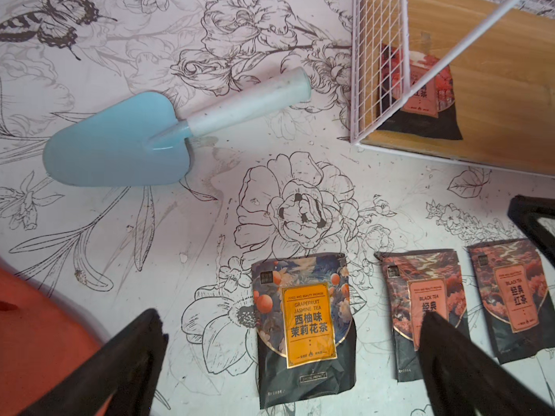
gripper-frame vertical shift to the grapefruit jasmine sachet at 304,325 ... down 91 millimeters
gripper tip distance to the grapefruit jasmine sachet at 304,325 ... 111 millimeters
